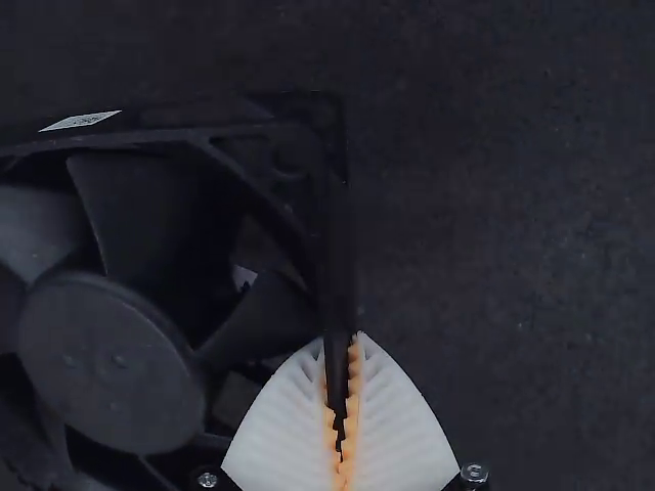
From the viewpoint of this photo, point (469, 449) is 205 mm away.
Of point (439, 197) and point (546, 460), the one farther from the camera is point (546, 460).
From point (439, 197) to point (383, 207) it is 18 mm.
